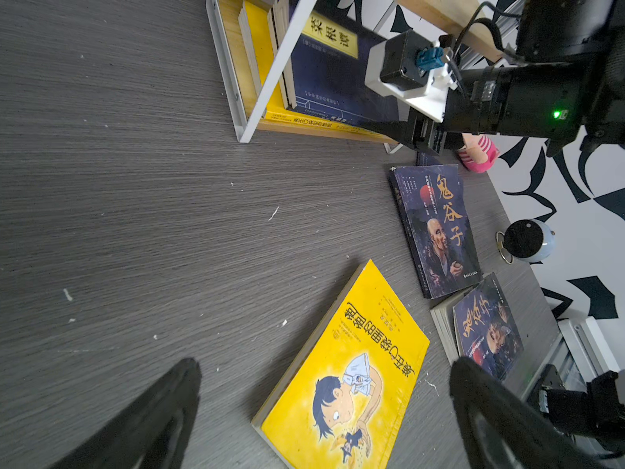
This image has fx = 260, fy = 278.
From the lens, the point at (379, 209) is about 42.1 cm away.
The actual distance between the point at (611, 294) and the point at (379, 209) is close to 64.7 cm.
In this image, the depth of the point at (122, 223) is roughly 23.6 cm.
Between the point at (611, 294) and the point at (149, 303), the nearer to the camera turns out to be the point at (149, 303).
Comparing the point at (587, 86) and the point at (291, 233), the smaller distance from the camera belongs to the point at (587, 86).
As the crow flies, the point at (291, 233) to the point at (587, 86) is 29.4 cm.
